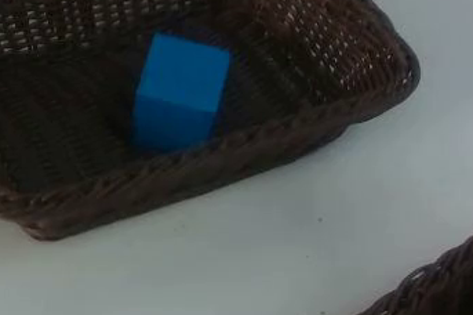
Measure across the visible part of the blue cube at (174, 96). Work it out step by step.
True size ≈ 4.8 cm
Endpoints: (139, 88), (216, 107)
Apparent size = sqrt((216 - 139)^2 + (107 - 88)^2) = 79 px
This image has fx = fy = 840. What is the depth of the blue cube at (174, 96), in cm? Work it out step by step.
Depth = focal length * true size / apparent size = 840 * 4.8 / 79 = 51.0 cm
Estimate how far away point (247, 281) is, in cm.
51.6
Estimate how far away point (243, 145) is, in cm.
48.4
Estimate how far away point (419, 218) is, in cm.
54.9
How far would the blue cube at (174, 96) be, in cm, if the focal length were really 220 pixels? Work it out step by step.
Depth = focal length * true size / apparent size = 220 * 4.8 / 79 = 13.4 cm
